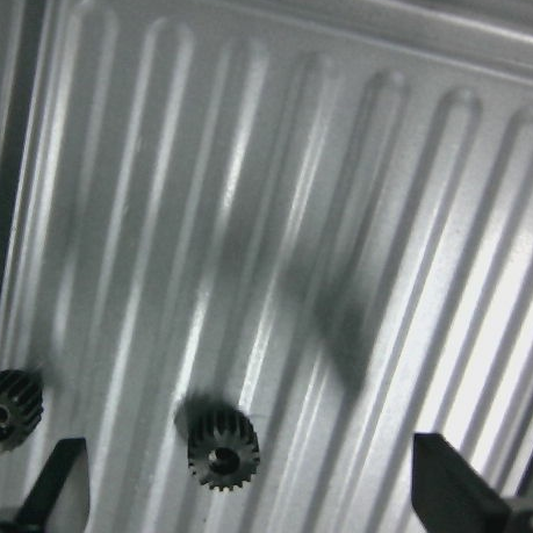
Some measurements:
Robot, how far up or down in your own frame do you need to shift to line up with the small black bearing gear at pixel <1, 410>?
up: 0.5in
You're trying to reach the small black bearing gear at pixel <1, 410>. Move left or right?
left
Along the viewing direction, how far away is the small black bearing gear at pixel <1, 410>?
6.2in
